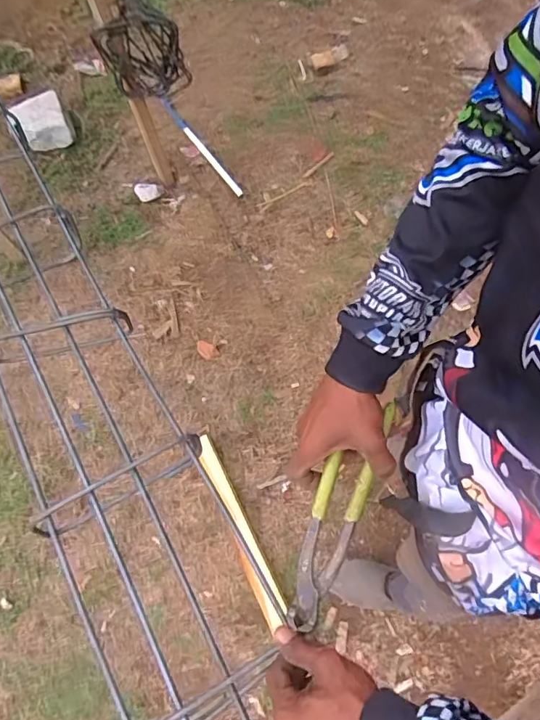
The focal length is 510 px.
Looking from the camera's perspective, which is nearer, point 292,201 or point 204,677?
point 204,677

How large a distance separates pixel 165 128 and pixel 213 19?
1.817ft

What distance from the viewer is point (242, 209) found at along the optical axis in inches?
69.62

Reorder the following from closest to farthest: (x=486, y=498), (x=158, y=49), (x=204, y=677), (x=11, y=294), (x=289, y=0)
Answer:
1. (x=486, y=498)
2. (x=204, y=677)
3. (x=158, y=49)
4. (x=11, y=294)
5. (x=289, y=0)

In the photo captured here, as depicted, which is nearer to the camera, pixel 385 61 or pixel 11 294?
pixel 11 294

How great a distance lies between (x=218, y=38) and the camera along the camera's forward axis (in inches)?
81.54

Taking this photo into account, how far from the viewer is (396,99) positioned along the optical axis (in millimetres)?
1859

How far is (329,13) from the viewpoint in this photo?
2081 millimetres

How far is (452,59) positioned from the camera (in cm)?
189.1

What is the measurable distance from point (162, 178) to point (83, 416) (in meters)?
0.85

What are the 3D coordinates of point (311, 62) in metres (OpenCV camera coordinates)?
(0.165, -1.147, 1.975)

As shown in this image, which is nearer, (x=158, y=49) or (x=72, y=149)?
(x=158, y=49)

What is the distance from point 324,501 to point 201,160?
165.4 centimetres

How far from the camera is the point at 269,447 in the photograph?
54.58 inches

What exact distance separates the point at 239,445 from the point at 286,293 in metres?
0.51

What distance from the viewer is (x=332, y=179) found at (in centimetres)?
177.2

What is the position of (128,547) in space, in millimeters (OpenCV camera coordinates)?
(-360, 485, 1333)

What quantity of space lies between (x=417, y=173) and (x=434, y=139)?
0.16 m

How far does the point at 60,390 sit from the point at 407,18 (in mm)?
1899

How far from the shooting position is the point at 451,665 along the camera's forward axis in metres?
1.12

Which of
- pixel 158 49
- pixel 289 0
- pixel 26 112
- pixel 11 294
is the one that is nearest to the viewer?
pixel 158 49

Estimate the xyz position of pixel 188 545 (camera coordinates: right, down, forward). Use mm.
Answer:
(-204, 474, 1308)

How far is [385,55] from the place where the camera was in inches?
77.01
